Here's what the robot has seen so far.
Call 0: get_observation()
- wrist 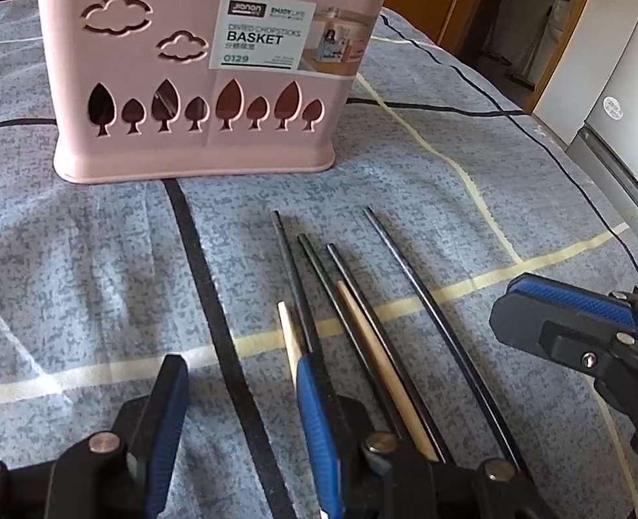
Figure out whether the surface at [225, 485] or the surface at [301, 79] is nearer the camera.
surface at [225, 485]

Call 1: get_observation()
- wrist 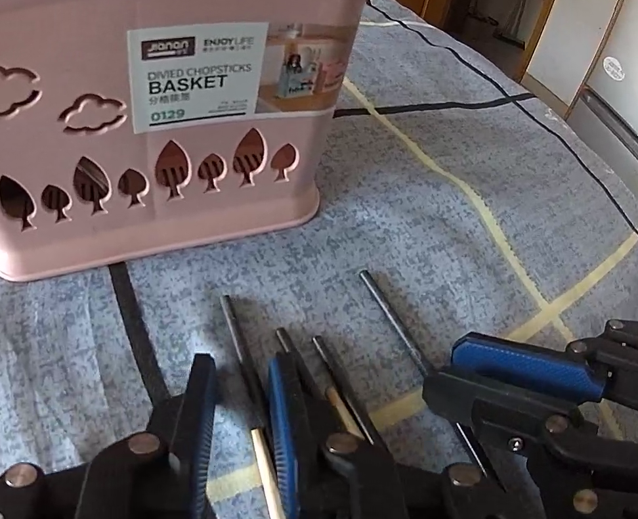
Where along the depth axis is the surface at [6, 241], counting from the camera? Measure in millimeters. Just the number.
114

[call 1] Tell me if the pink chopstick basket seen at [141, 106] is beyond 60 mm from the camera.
yes

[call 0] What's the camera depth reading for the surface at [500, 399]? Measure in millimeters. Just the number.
151

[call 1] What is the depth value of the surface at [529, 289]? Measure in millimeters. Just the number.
178

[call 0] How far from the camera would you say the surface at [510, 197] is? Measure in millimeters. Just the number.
246

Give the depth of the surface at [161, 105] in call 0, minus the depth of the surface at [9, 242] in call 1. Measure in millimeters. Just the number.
39

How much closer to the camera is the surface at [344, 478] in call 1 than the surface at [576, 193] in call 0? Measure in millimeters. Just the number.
225

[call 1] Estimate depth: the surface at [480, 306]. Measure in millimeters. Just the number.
164

